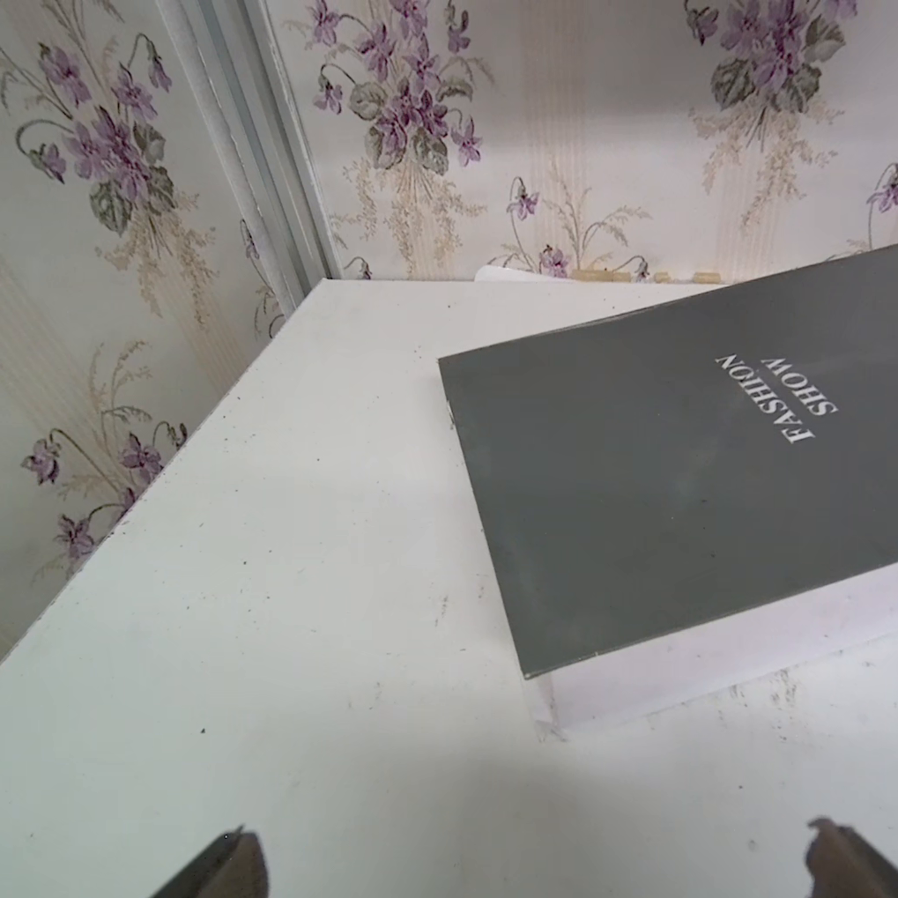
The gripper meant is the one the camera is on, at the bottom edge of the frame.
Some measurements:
Are you pointing at the dark grey book near (727, 449) closely enough that the miss is under 4 centimetres? No.
